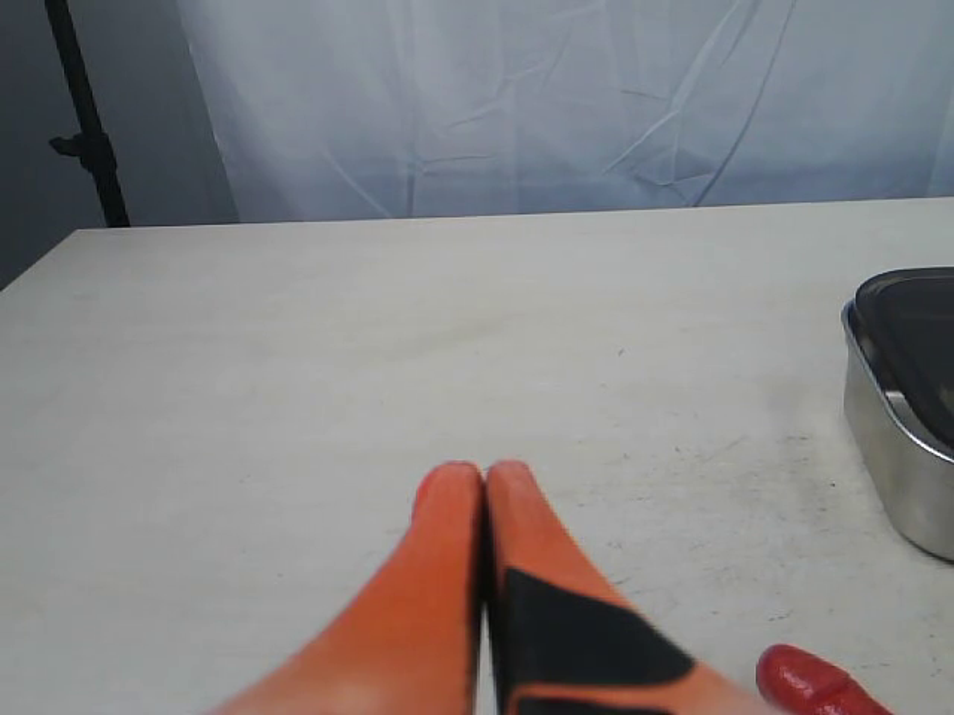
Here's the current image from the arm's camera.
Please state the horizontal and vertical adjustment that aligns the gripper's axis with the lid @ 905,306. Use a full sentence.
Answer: Aligning the claw with the lid @ 905,306 in the end effector's frame takes 8.2 in right and 1.9 in down.
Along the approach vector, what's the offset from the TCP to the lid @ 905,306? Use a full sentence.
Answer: For the fingertips to be even with the lid @ 905,306, the arm must advance 9.5 in.
